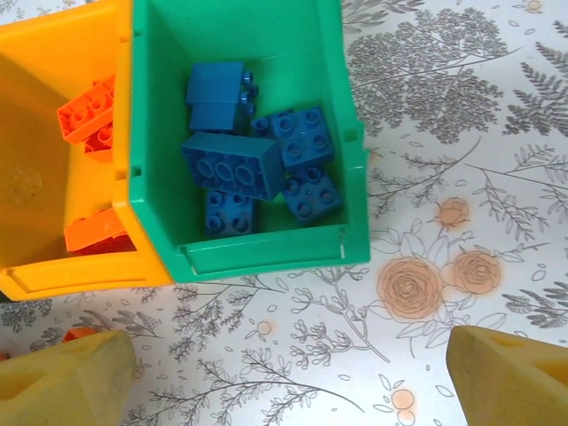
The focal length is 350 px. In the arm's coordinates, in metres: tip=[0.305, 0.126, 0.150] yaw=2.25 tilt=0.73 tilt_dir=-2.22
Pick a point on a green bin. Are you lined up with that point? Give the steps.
Green bin: at (257, 253)
Spot straight below the gripper: (335, 323)
Error right in the picture ~ -0.038 m
Error up in the picture ~ 0.040 m
Picture right, in the arm's axes = (cos(yaw), sin(yaw)) = (cos(2.25), sin(2.25)) = (-0.628, 0.778)
Picture up, in the arm's axes = (-sin(yaw), cos(yaw)) = (-0.778, -0.628)
Move = error right * picture right + error up * picture up = -0.038 * (-0.628, 0.778) + 0.040 * (-0.778, -0.628) = (-0.007, -0.055) m
New position = tip + move = (0.305, 0.126) + (-0.007, -0.055) = (0.298, 0.071) m
Distance to move = sqrt((-0.007)**2 + (-0.055)**2) = 0.055 m
Lined up (within 0.02 m)? 0.055 >= 0.02, so no
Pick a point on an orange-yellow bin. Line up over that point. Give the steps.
Orange-yellow bin: at (35, 169)
Spot straight below the gripper: (335, 323)
Error right in the picture ~ -0.210 m
Error up in the picture ~ 0.112 m
Picture right, in the arm's axes = (cos(yaw), sin(yaw)) = (cos(2.25), sin(2.25)) = (-0.628, 0.778)
Picture up, in the arm's axes = (-sin(yaw), cos(yaw)) = (-0.778, -0.628)
Move = error right * picture right + error up * picture up = -0.210 * (-0.628, 0.778) + 0.112 * (-0.778, -0.628) = (0.045, -0.234) m
New position = tip + move = (0.305, 0.126) + (0.045, -0.234) = (0.350, -0.108) m
Distance to move = sqrt(0.045**2 + (-0.234)**2) = 0.238 m
Lined up already (within 0.02 m)? 0.238 >= 0.02, so no
